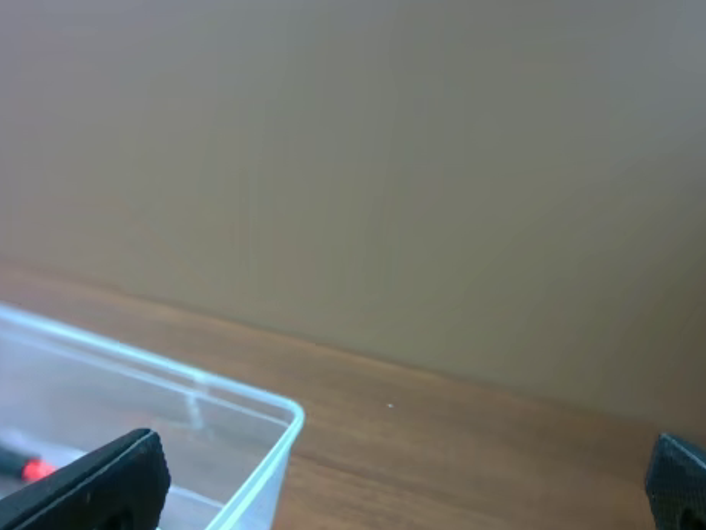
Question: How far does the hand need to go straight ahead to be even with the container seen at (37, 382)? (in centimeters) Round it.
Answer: 24

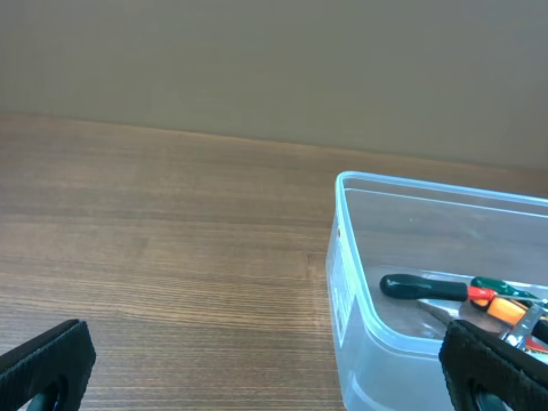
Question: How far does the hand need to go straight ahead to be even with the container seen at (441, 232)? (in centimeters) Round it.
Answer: 24

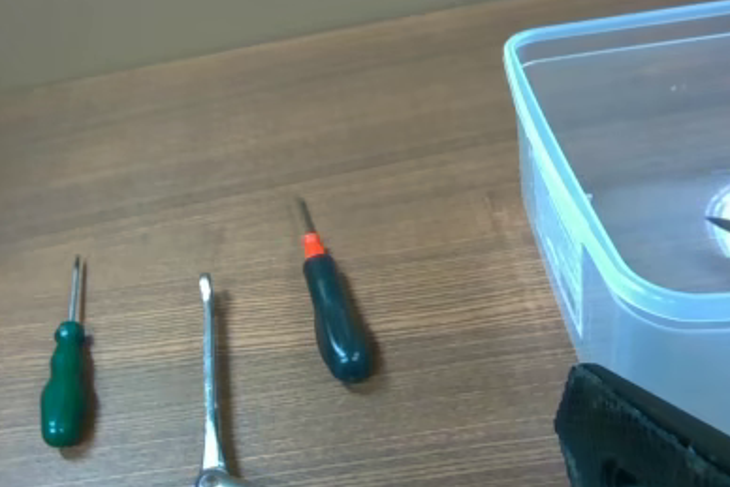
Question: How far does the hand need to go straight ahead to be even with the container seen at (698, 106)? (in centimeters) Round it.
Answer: 23

